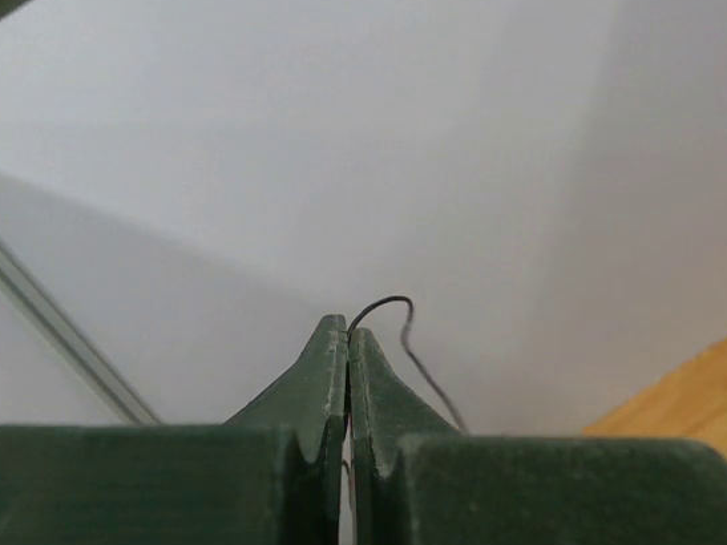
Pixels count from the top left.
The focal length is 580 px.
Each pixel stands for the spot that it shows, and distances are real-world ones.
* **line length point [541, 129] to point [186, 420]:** 643 mm
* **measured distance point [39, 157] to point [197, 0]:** 268 mm
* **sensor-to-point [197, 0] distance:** 661 mm
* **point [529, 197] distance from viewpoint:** 814 mm
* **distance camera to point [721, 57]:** 804 mm
